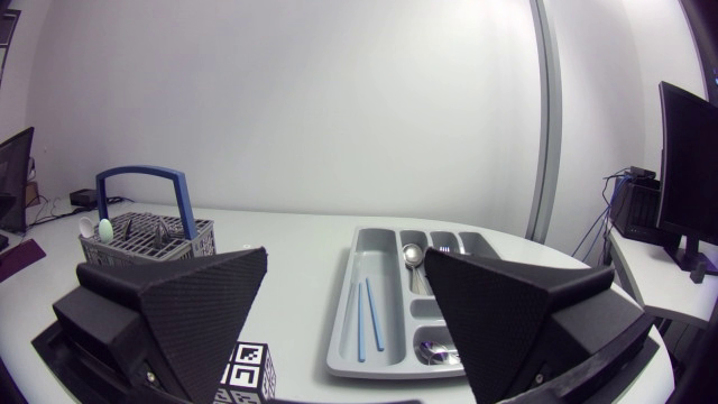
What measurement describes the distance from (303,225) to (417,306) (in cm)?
45.8

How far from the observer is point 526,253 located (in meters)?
0.509

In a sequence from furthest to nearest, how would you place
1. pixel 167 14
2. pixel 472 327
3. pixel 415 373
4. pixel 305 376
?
pixel 167 14 > pixel 305 376 > pixel 415 373 > pixel 472 327

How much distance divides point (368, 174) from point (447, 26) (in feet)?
1.887

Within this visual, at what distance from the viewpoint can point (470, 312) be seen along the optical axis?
6.5 cm

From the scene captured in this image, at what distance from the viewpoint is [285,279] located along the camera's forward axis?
425 millimetres

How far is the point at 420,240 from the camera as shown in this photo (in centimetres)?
52.2

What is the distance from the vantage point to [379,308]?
0.357 metres

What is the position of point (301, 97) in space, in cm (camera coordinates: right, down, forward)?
(-14.6, -28.3, 74.0)

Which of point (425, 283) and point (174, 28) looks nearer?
point (425, 283)

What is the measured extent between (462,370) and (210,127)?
904 mm

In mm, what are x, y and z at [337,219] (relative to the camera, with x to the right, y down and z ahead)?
(-35, 91, 767)

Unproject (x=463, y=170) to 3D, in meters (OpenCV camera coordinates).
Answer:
(0.384, -0.064, 0.790)

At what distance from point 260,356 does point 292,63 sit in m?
0.764

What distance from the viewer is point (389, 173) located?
2.605ft

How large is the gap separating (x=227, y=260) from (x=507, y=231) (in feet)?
3.345

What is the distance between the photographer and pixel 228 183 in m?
0.801

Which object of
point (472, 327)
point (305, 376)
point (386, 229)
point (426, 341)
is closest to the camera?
point (472, 327)

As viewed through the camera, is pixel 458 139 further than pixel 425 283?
Yes

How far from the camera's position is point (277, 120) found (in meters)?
0.755

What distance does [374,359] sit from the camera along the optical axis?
0.252m

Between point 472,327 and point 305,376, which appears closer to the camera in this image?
point 472,327

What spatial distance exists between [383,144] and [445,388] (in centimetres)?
67.5
